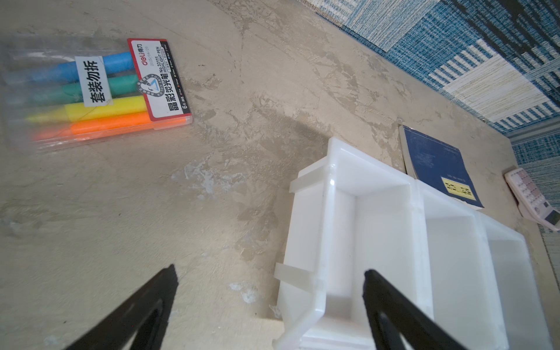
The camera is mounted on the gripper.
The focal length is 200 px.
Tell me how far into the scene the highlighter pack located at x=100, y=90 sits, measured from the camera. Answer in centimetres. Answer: It's about 18.1 cm away.
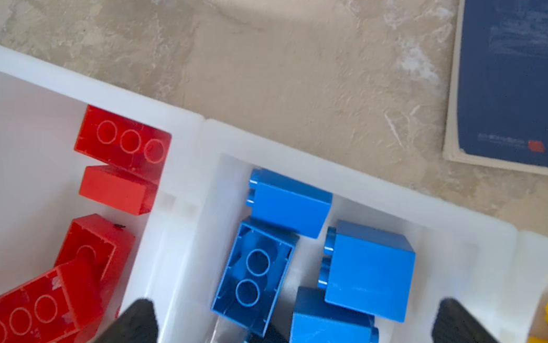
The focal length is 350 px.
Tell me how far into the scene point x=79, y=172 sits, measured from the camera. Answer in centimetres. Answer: It's about 24.8 cm away.
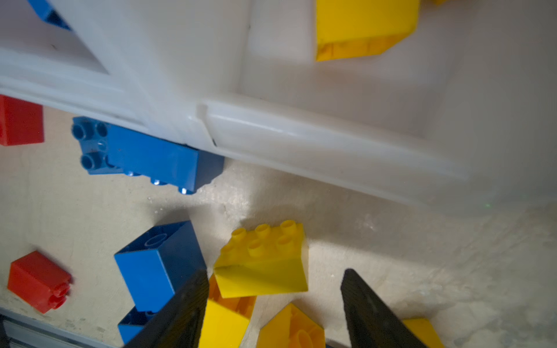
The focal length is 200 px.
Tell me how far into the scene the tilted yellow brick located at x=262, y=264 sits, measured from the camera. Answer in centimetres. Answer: It's about 10.1 cm away.
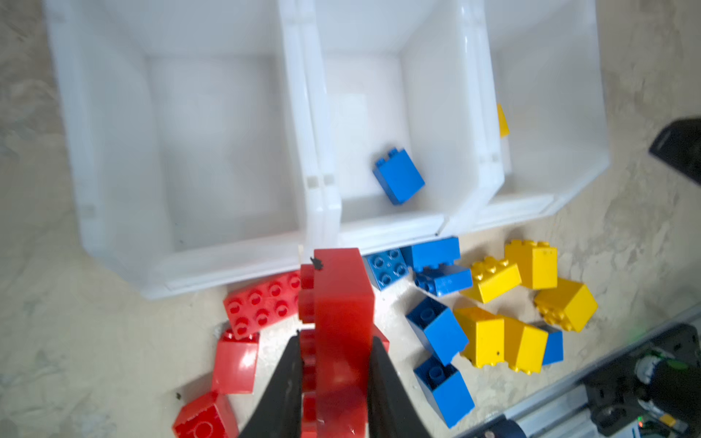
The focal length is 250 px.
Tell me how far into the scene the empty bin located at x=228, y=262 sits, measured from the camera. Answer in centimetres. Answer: It's about 16.6 cm away.
